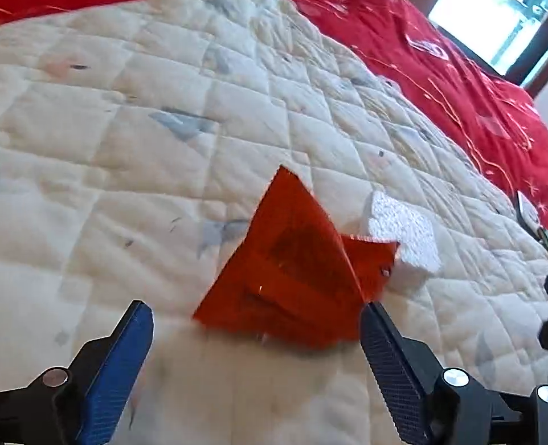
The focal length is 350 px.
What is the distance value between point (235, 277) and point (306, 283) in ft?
0.11

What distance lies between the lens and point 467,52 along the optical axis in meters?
1.69

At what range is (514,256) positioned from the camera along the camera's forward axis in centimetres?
34.6

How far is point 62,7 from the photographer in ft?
0.99

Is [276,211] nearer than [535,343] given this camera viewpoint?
Yes

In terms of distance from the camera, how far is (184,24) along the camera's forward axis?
34.4 cm

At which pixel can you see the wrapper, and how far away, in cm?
[290, 280], 16.7 cm

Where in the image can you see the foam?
(407,240)

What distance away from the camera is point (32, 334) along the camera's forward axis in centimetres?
12.4

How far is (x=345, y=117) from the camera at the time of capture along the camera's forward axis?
37.4 cm

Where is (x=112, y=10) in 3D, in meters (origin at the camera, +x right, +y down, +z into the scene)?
(-0.176, -0.235, 0.308)

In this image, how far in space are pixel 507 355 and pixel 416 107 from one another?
0.40m

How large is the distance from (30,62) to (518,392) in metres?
0.46

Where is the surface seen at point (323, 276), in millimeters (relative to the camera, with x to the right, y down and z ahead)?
(24, 26, 170)

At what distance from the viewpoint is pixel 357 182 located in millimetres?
294

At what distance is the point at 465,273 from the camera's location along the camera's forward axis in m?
0.28

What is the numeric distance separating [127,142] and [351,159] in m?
0.20

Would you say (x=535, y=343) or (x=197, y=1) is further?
(x=197, y=1)

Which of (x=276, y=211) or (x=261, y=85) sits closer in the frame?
(x=276, y=211)
